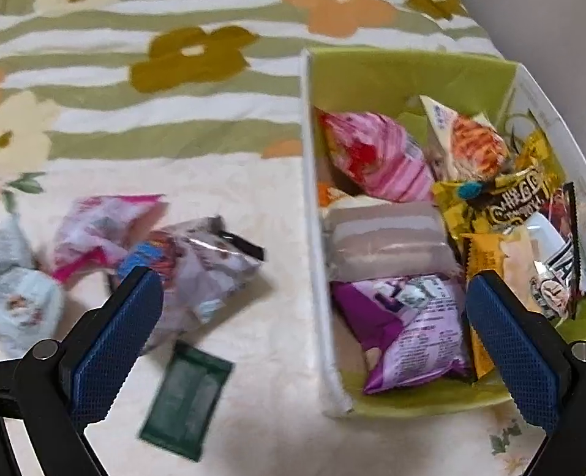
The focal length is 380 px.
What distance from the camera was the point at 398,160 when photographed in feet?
0.98

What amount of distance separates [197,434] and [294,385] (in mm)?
91

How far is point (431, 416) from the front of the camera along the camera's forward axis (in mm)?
290

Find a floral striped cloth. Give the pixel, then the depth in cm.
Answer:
(103,37), 71.2 cm

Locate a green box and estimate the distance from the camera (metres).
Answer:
(397,77), 0.342 metres

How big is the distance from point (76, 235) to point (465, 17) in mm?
1130

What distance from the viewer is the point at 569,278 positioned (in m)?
0.21

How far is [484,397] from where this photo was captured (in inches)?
7.65

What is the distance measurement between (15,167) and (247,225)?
1.776 feet

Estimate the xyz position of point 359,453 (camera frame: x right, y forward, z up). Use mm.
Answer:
(50, 275, -183)

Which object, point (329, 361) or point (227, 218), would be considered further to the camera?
point (227, 218)

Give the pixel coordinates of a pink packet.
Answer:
(103,230)

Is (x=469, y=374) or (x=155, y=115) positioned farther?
(x=155, y=115)

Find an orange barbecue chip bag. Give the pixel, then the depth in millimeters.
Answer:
(513, 257), 213 millimeters

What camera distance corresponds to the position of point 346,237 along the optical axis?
26.8 cm

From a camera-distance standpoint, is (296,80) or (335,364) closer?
(335,364)

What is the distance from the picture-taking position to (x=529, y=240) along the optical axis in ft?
0.72

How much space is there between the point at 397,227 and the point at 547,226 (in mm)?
111

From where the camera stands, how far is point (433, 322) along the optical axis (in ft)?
0.78

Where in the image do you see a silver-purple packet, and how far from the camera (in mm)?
(201,270), 270 mm

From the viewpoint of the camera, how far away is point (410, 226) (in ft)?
0.86

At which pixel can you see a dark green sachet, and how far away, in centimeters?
(187, 395), 28.5 centimeters

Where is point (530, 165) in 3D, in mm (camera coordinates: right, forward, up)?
(200, 269, 53)
